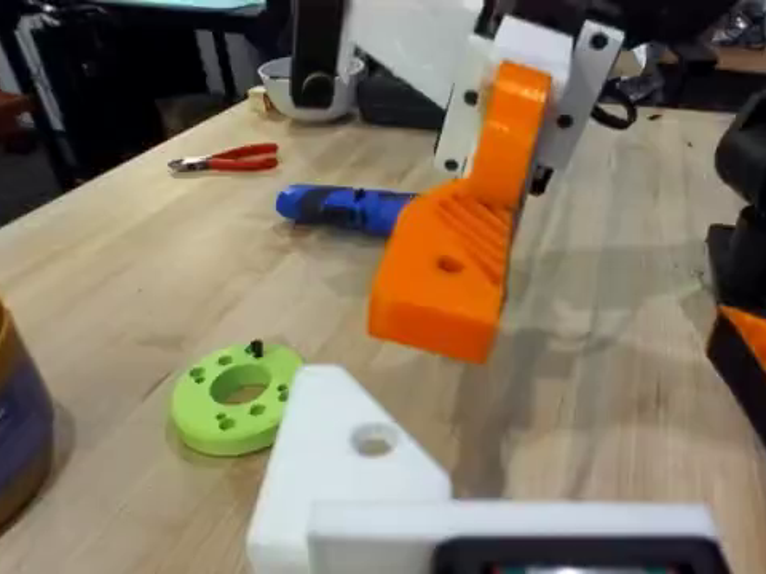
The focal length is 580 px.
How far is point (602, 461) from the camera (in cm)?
35.0
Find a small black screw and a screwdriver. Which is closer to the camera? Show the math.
Small black screw: at (252, 346), depth ≈ 39.7 cm
Screwdriver: at (345, 203), depth ≈ 56.3 cm
Comparison: 39.7 < 56.3
Closer to the camera: small black screw
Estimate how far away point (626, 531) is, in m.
0.101
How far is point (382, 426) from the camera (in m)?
0.136
